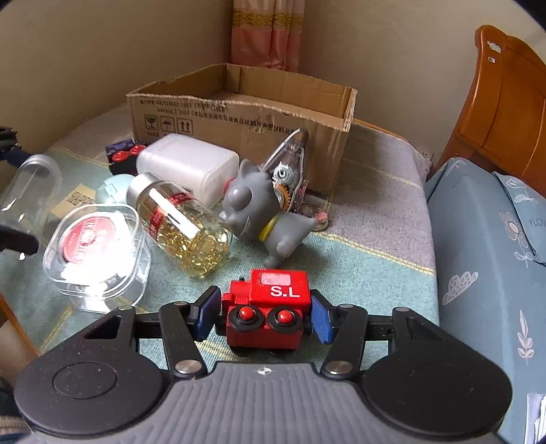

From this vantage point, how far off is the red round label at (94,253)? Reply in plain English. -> The camera is 137 millimetres from the red round label at (94,253).
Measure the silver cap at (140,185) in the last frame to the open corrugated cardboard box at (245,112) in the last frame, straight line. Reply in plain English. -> ~114 millimetres
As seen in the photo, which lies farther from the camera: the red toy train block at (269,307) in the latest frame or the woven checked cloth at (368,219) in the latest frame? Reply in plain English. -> I'd go with the woven checked cloth.
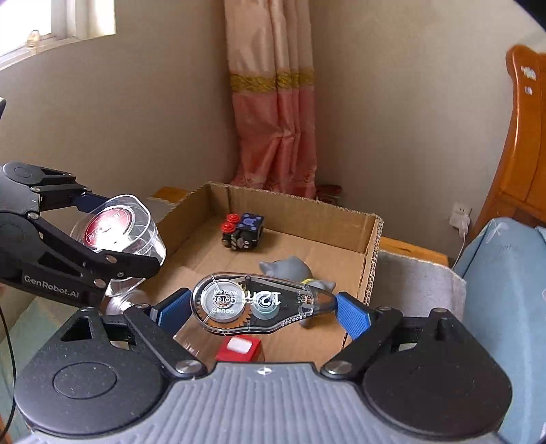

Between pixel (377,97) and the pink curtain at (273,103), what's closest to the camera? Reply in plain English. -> It looks like the pink curtain at (273,103) is nearer.
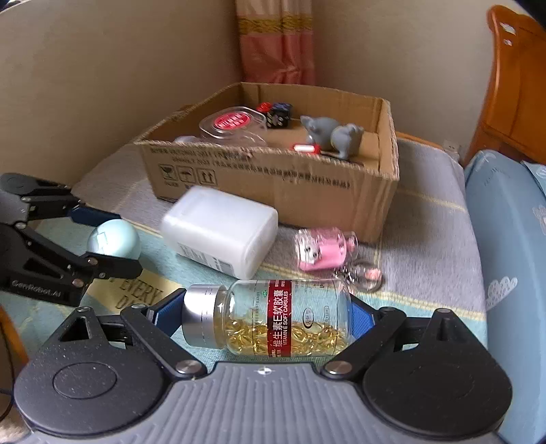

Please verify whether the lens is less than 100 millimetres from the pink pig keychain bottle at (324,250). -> Nope.
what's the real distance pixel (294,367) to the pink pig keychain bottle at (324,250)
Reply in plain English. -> Just about 144 millimetres.
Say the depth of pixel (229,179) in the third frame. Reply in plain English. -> It's roughly 222 millimetres from the lens.
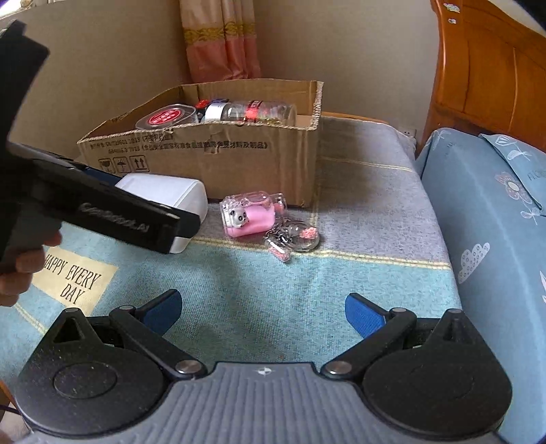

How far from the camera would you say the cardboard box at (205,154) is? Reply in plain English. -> It's 201 millimetres away.
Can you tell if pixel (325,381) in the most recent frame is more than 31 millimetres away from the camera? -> Yep.
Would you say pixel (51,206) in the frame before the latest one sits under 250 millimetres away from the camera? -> Yep.
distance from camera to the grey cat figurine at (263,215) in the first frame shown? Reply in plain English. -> Around 174 millimetres.
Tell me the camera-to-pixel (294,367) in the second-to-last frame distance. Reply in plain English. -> That's 58 millimetres.
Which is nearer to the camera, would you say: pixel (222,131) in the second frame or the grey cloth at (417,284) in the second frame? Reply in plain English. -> It's the grey cloth at (417,284) in the second frame.
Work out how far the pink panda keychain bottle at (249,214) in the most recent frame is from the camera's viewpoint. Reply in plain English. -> Close to 193 millimetres.
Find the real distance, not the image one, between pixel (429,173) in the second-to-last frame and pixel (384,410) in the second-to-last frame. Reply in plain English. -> Roughly 365 millimetres in a straight line.
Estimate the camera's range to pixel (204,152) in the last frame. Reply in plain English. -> That's 200 millimetres.
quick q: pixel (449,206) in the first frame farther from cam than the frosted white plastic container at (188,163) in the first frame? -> Yep.
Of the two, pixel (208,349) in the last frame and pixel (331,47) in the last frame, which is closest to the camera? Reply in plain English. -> Pixel (208,349) in the last frame, it seems.
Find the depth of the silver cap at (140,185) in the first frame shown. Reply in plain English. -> Roughly 184 millimetres from the viewpoint.
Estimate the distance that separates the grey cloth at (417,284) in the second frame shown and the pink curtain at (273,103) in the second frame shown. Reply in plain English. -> approx 561 millimetres
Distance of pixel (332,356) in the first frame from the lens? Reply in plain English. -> Looks like 62 millimetres.
